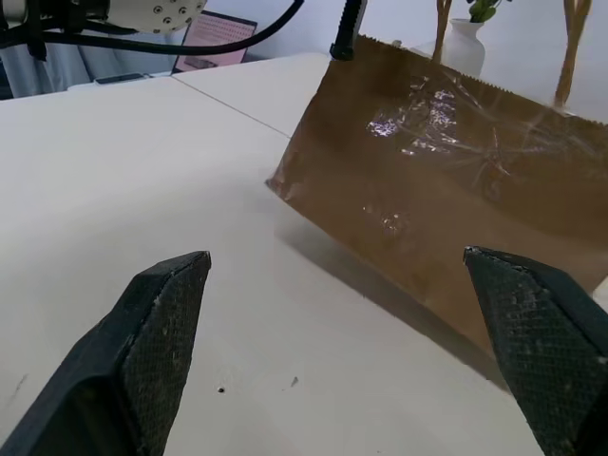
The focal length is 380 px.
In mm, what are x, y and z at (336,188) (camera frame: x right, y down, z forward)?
(28, -25, 257)

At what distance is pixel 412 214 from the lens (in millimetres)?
235

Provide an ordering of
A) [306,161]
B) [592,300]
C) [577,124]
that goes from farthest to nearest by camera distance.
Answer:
[306,161]
[577,124]
[592,300]

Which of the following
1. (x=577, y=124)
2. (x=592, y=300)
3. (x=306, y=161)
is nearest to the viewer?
(x=592, y=300)

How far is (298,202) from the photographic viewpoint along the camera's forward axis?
267 millimetres

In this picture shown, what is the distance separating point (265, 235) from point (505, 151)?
0.181 m

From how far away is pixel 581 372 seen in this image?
0.060 meters

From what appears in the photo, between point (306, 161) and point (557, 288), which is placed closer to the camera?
point (557, 288)

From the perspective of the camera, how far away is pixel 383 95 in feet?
0.793

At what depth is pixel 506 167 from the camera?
0.685 feet

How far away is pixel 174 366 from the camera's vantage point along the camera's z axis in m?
0.076

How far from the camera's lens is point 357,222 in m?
0.251

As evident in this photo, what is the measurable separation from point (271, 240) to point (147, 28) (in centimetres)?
16.8

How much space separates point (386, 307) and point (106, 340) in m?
0.215

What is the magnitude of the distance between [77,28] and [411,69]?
19.4cm

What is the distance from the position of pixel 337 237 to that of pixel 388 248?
0.034 meters

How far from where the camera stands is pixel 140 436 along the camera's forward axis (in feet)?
0.204

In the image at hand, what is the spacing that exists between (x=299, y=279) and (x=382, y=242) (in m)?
0.066

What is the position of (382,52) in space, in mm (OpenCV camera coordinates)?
(56, -111, 238)

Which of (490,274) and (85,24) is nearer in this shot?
(490,274)

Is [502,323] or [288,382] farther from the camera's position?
[288,382]

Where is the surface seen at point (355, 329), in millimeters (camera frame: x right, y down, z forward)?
(38, 66, 237)

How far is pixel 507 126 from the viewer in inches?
8.14
